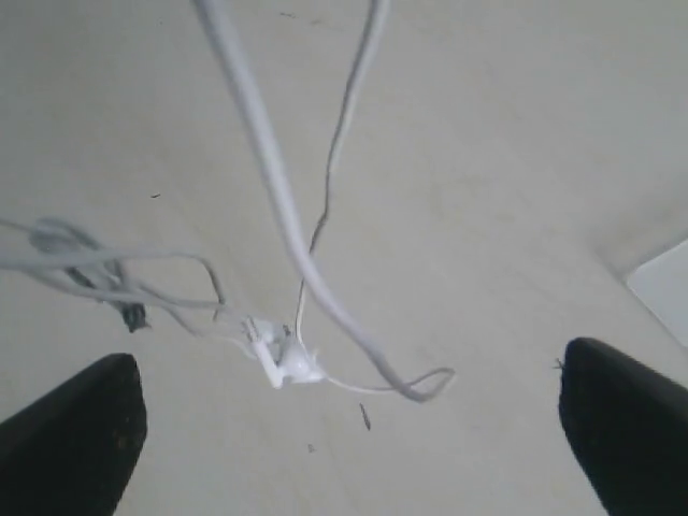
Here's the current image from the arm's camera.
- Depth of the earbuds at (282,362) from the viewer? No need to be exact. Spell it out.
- Twelve inches
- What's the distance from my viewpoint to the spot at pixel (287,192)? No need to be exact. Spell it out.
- Fourteen inches
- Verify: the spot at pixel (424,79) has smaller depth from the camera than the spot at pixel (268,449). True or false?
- False
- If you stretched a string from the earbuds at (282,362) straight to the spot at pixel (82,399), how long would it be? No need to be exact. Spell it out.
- Eight inches
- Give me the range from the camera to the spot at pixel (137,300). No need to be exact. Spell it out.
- Thirteen inches
